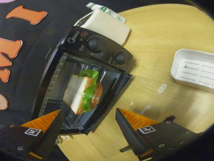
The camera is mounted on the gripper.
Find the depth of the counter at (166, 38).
0.204 m
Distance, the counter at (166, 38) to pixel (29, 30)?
0.694 m
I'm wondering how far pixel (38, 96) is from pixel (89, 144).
0.232 m
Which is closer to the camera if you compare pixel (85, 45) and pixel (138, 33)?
Pixel (85, 45)
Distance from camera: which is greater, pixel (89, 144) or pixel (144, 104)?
Pixel (89, 144)
